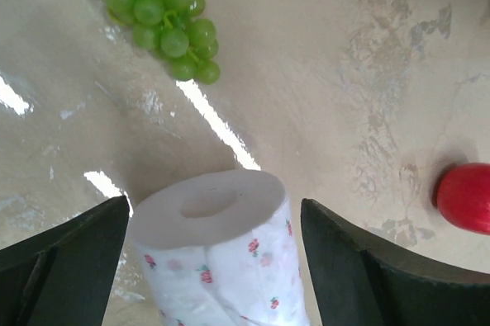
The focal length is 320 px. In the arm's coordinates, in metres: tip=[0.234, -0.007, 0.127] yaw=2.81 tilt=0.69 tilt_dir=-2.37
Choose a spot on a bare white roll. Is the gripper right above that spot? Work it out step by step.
Bare white roll: at (211, 237)
Where the gripper would land: (167, 151)
Offset right in the picture ~ 0.006 m
Offset up in the picture ~ -0.026 m
Picture right, in the arm's axes = (cos(yaw), sin(yaw)) = (cos(2.81), sin(2.81)) = (-0.946, 0.326)
Picture up, in the arm's axes = (-sin(yaw), cos(yaw)) = (-0.326, -0.946)
Move = offset right * picture right + offset up * picture up = 0.006 * (-0.946, 0.326) + (-0.026) * (-0.326, -0.946) = (0.003, 0.027) m
New position = tip + move = (0.234, -0.007) + (0.003, 0.027) = (0.237, 0.020) m
Length of the move = sqrt(0.003**2 + 0.027**2) = 0.027 m
Lined up (within 0.02 m)? 0.027 >= 0.02, so no
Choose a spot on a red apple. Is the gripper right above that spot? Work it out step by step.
Red apple: at (463, 191)
Where the gripper would land: (167, 151)
Offset right in the picture ~ 0.299 m
Offset up in the picture ~ -0.058 m
Picture right, in the arm's axes = (cos(yaw), sin(yaw)) = (cos(2.81), sin(2.81)) = (-0.946, 0.326)
Picture up, in the arm's axes = (-sin(yaw), cos(yaw)) = (-0.326, -0.946)
Move = offset right * picture right + offset up * picture up = 0.299 * (-0.946, 0.326) + (-0.058) * (-0.326, -0.946) = (-0.264, 0.152) m
New position = tip + move = (0.234, -0.007) + (-0.264, 0.152) = (-0.030, 0.145) m
Length of the move = sqrt((-0.264)**2 + 0.152**2) = 0.305 m
Lined up (within 0.02 m)? 0.305 >= 0.02, so no
